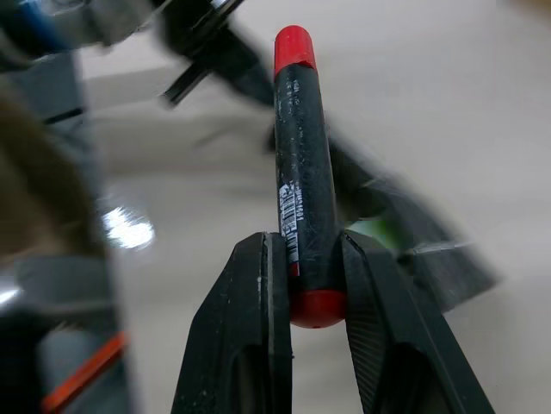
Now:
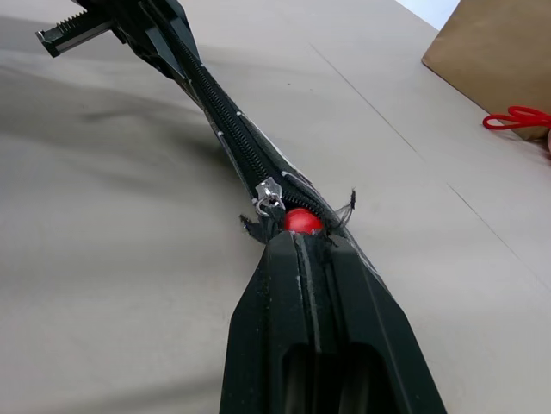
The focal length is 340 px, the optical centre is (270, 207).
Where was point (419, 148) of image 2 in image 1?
[516, 100]
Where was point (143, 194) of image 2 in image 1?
[259, 203]
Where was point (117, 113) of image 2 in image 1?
[223, 136]
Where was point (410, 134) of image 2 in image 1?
[503, 87]
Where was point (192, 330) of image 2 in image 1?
hidden
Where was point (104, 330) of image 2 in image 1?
hidden
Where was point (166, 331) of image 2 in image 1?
hidden
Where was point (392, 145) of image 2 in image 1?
[483, 104]
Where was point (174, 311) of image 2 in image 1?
hidden
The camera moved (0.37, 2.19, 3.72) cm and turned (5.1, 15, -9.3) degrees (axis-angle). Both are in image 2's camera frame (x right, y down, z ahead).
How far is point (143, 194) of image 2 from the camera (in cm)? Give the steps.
In image 1: (259, 203)
Lens distortion: small
Corrected for the turn = (259, 203) rotated by (-5.1, -15, 9.3) degrees = (166, 225)
Disparity in y = 225 - 194 = 31 px
Pixels from centre = 225 - 207 = 18 px
Depth = (focal length · move down - pixels from centre · move ahead) / disparity = (340 · 2.19 - 18 · 3.72) / 31 = (744.6 - 66.96) / 31 = 677.64 / 31 = 21.9 cm
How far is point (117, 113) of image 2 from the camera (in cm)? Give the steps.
In image 1: (223, 136)
Lens distortion: small
Corrected for the turn = (223, 136) rotated by (-5.1, -15, 9.3) degrees = (139, 149)
Disparity in y = 149 - 113 = 36 px
Pixels from centre = 149 - 207 = -58 px
Depth = (focal length · move down - pixels from centre · move ahead) / disparity = (340 · 2.19 - (-58) · 3.72) / 36 = (744.6 - (-215.76)) / 36 = 960.36 / 36 = 26.7 cm
